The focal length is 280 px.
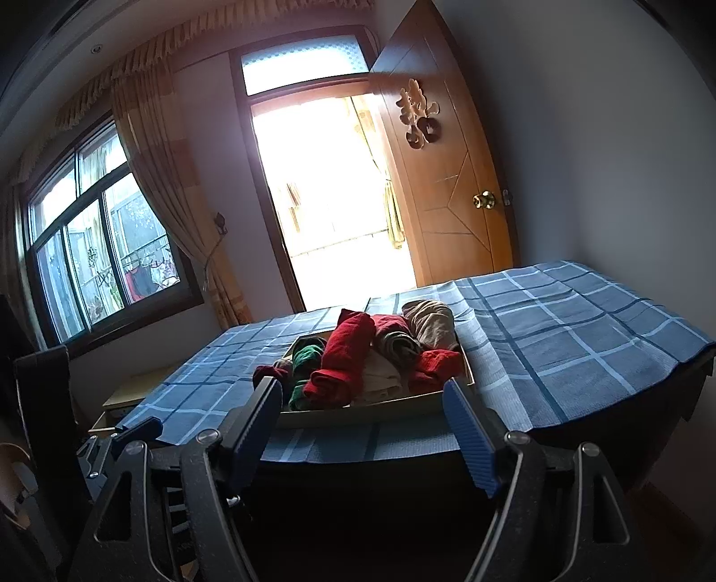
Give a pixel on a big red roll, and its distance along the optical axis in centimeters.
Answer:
[342,358], 34.0 centimeters

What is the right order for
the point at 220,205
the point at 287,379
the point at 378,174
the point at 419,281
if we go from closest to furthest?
1. the point at 287,379
2. the point at 220,205
3. the point at 419,281
4. the point at 378,174

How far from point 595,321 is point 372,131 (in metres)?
3.017

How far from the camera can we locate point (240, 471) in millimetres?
67

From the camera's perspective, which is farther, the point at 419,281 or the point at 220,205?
the point at 419,281

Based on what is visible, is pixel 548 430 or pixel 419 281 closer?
pixel 548 430

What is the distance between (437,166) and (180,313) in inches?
64.22

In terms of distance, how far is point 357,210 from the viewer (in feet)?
9.421

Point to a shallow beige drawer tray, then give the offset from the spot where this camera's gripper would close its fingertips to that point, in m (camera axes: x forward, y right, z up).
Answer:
[358, 413], offset (0.188, -0.006, -0.090)

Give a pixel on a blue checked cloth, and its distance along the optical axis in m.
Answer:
(559,336), 0.355 m

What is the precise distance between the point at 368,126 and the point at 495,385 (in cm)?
309.7

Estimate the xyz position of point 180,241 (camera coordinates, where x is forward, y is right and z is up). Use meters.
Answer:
(1.222, -0.976, 0.360)

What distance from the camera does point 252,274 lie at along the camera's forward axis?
147.1 centimetres

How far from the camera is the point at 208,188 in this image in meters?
1.273

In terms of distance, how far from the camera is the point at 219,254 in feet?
4.446

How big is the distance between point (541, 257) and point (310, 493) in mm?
966

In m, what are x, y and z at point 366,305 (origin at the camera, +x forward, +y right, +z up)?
(0.741, 0.011, 0.008)

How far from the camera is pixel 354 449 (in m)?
0.280

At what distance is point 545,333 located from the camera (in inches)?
14.86

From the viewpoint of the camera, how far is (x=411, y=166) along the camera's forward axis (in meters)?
1.281
